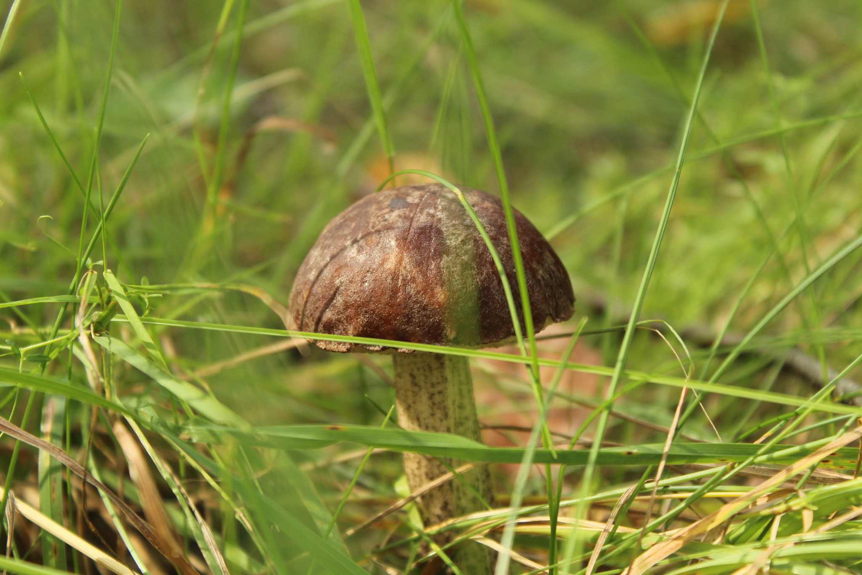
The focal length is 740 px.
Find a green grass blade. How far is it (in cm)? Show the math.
Location: (172, 383)
Edges: (97, 335), (246, 427)
Size in the image = sqrt((246 - 97)^2 + (427 - 335)^2) = 175 px
Physical size: about 4.3 cm
Depth = focal length * physical size / size in the image = 740 * 4.3 / 175 = 18.2 cm
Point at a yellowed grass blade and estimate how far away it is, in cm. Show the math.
Location: (146, 485)
Edges: (118, 420), (175, 551)
Size in the image = sqrt((175 - 118)^2 + (551 - 420)^2) = 143 px
Physical size: about 3.7 cm
Depth = focal length * physical size / size in the image = 740 * 3.7 / 143 = 19.1 cm
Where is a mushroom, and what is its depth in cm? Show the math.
Location: (427, 304)
Edges: (403, 187), (472, 546)
Size in the image = sqrt((472 - 403)^2 + (546 - 187)^2) = 366 px
Physical size: about 10.0 cm
Depth = focal length * physical size / size in the image = 740 * 10.0 / 366 = 20.2 cm
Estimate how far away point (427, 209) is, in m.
0.20
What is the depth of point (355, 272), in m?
0.20
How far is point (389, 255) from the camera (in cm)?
19.8
